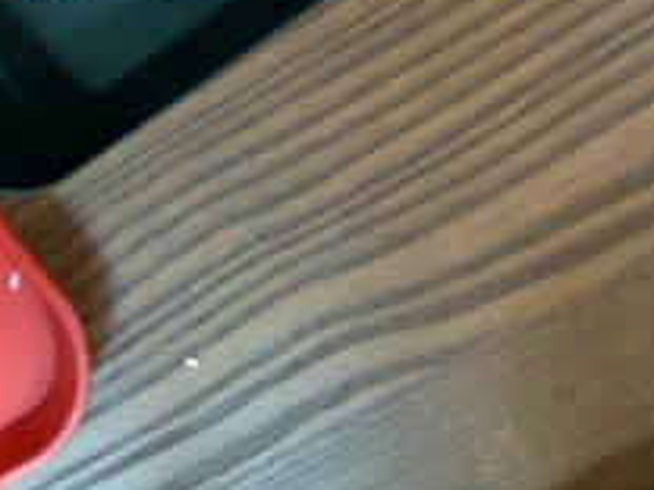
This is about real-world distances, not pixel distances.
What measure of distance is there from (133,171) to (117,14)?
51 mm

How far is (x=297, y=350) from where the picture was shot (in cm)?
34.3

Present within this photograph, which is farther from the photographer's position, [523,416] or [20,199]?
[523,416]

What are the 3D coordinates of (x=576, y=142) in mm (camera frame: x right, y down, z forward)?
(74, -31, 308)

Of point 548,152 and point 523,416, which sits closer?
point 548,152

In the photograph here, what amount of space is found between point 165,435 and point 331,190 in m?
0.109

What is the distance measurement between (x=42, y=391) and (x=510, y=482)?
16.2cm

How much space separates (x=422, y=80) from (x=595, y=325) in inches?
3.89

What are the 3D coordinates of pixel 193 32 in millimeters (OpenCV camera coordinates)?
(-39, -62, 291)

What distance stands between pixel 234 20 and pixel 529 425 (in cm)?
16.8

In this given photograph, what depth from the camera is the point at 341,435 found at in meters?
0.357

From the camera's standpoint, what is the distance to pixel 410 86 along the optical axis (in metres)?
0.301

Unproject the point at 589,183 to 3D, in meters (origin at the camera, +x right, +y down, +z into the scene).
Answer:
(0.079, -0.019, 0.314)

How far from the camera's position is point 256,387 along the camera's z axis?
350 mm

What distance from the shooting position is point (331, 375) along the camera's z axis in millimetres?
347

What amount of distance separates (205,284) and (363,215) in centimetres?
5.6

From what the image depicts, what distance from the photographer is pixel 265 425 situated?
356 millimetres

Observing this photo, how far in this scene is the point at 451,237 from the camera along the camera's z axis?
0.323m

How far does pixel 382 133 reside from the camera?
0.308 m

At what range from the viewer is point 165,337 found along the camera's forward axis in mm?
343
